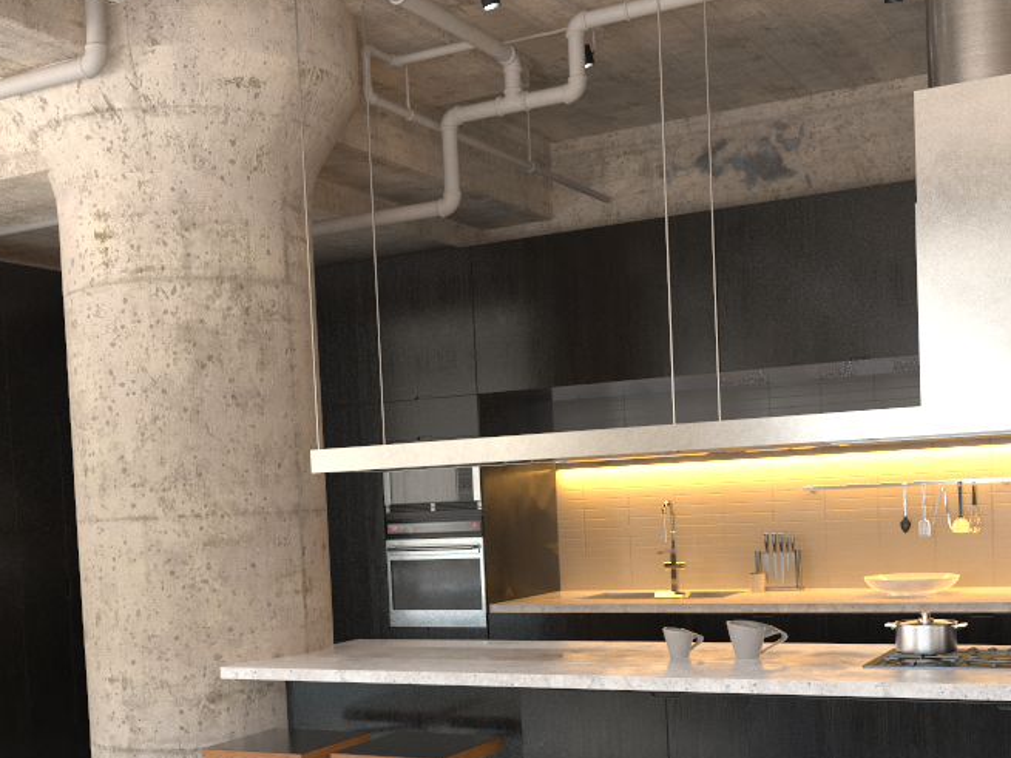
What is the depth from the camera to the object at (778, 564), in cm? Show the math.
Edge pixels: (780, 532), (780, 588)
True size across the line of sight ~ 32.9 cm
Size in pixels = 588 - 532 = 56 px
Focal length ~ 1370 px
Depth = focal length * true size / size in pixels = 1370 * 32.9 / 56 = 804.9 cm
